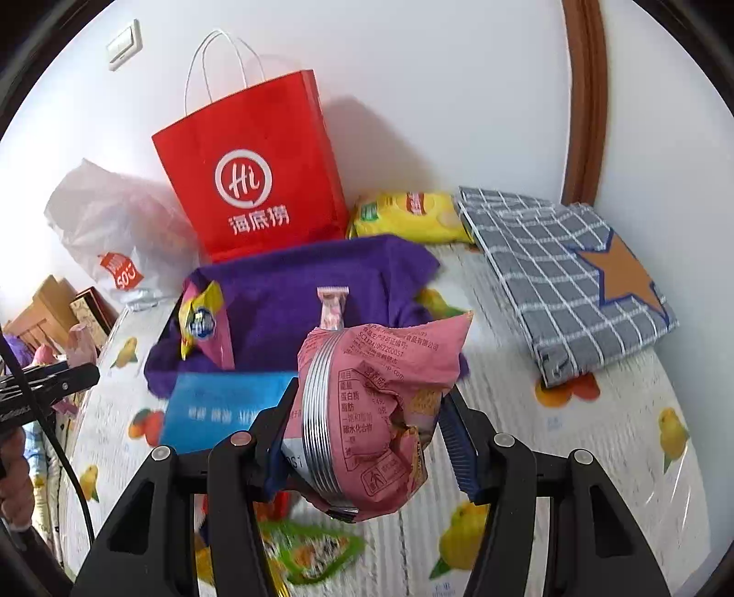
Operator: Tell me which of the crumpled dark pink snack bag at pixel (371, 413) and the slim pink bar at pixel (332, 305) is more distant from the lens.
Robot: slim pink bar
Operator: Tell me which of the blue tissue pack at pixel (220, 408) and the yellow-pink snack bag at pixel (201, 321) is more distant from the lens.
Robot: yellow-pink snack bag
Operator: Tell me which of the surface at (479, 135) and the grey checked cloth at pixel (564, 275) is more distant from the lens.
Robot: surface at (479, 135)
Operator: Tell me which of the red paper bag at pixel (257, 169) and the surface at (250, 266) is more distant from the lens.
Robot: surface at (250, 266)
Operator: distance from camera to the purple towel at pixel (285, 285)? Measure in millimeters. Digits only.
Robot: 384
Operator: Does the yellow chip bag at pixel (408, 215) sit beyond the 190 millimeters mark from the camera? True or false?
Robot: true
